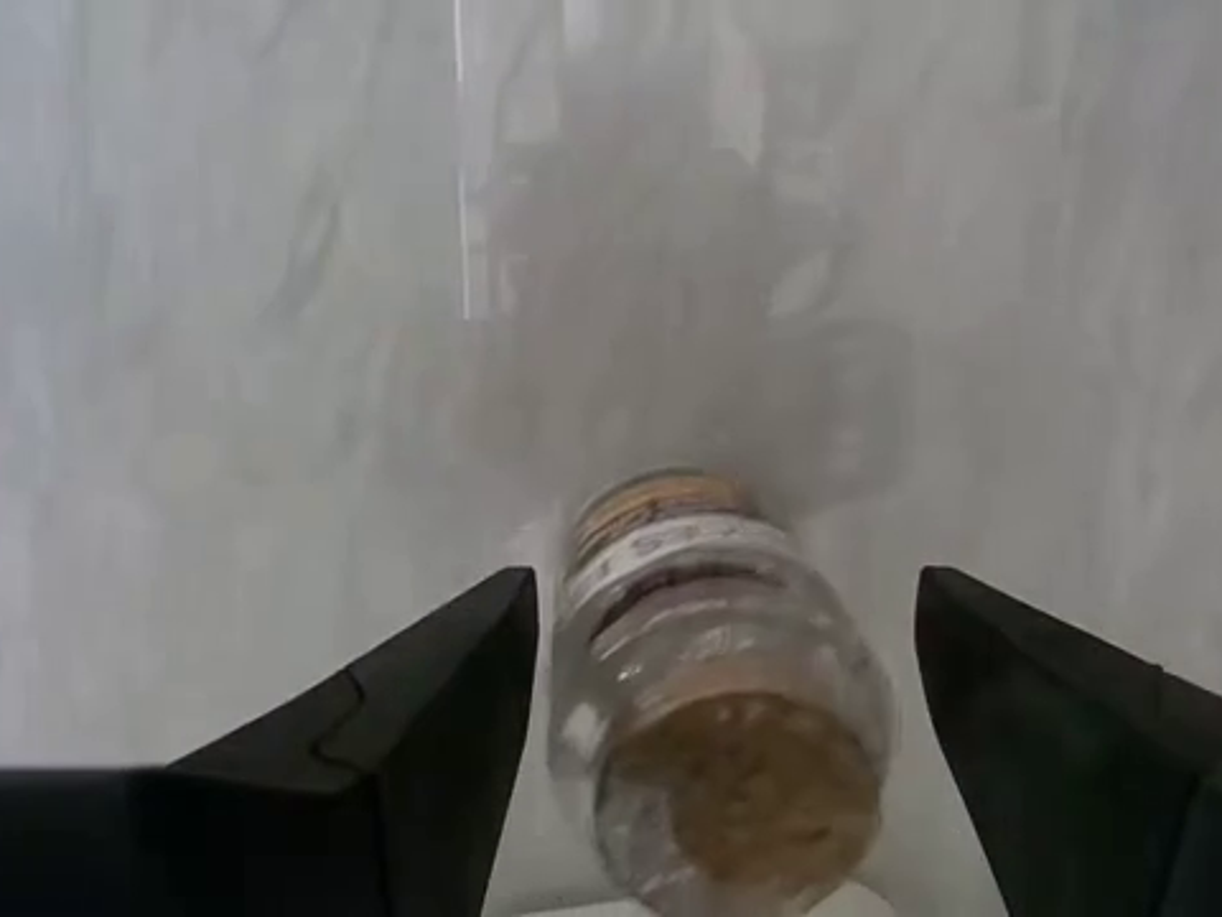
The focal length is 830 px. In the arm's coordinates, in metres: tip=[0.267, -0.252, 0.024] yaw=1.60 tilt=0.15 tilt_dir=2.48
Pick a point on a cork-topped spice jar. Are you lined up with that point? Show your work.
Cork-topped spice jar: at (716, 701)
Spot straight below the gripper: (736, 610)
Gap right in the picture: about -0.007 m
Gap up in the picture: about 0.003 m
Picture right, in the arm's axes = (cos(yaw), sin(yaw)) = (cos(1.60), sin(1.60)) = (-0.029, 1.000)
Picture up, in the arm's axes = (-sin(yaw), cos(yaw)) = (-1.000, -0.029)
Move = gap right * picture right + gap up * picture up = -0.007 * (-0.029, 1.000) + 0.003 * (-1.000, -0.029) = (-0.003, -0.007) m
Goal = tip + move = (0.267, -0.252) + (-0.003, -0.007) = (0.264, -0.259) m
Distance to move = sqrt((-0.003)^2 + (-0.007)^2) = 0.008 m
Lined up (within 0.02 m)? 0.008 < 0.02, so yes
